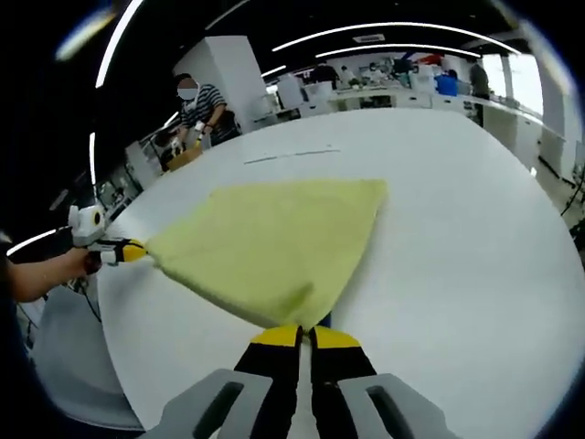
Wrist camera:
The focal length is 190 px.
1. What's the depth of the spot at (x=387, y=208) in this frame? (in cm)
21.0 cm.
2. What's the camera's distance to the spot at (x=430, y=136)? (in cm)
34.8 cm.
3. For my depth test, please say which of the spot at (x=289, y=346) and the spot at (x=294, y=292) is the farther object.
The spot at (x=294, y=292).
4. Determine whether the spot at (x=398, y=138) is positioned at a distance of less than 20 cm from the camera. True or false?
False.
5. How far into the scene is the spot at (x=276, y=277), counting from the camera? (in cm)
16.8 cm.
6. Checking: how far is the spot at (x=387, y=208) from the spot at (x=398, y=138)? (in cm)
28.1 cm.
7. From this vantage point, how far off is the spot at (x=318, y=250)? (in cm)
17.7 cm.
